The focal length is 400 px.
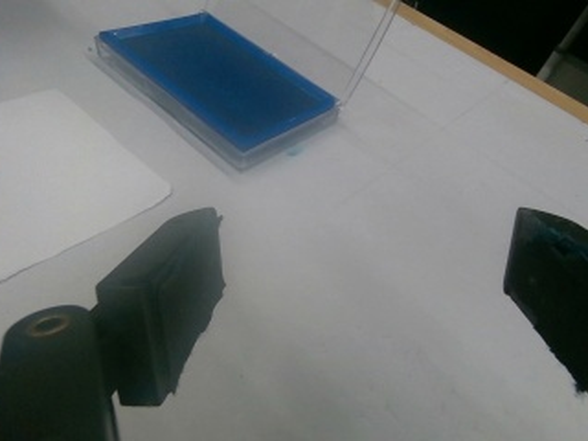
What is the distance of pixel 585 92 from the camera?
1341 millimetres

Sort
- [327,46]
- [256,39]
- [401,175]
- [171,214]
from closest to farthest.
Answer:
[171,214] < [401,175] < [327,46] < [256,39]

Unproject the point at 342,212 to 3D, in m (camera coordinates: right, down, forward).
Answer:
(0.027, -0.005, 0.216)

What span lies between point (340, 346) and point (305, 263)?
0.043 metres

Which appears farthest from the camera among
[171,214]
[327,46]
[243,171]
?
[327,46]

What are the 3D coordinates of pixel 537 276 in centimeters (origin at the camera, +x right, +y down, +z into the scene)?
(5.2, 1.2, 8.0)

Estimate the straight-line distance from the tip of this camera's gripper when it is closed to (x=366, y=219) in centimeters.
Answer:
10.7

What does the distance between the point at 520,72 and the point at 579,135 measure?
152 millimetres

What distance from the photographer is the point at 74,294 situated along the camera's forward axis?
162 mm

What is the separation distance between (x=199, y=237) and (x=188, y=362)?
8.5cm

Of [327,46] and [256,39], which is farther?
[256,39]

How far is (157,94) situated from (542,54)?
1608mm

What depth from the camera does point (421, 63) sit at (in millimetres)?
359

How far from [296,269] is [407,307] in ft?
0.179

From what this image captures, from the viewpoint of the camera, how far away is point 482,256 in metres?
0.213

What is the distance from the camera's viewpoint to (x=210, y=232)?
3.56 inches

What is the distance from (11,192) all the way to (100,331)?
15.6cm

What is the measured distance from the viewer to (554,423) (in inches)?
6.18

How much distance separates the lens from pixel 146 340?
0.223 ft

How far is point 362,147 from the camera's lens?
25.8 cm

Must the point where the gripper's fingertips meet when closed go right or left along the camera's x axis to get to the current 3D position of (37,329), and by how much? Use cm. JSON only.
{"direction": "left", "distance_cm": 5.8}

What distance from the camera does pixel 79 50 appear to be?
271 millimetres

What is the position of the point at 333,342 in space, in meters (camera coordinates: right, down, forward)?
(0.017, 0.051, 0.166)

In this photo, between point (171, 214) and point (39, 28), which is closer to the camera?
point (171, 214)

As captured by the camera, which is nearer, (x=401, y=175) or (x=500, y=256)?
(x=500, y=256)

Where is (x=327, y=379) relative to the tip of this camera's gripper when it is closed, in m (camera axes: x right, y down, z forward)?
(-0.006, 0.056, 0.044)

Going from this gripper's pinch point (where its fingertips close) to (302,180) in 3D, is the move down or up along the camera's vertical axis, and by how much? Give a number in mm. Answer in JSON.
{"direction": "up", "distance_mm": 29}
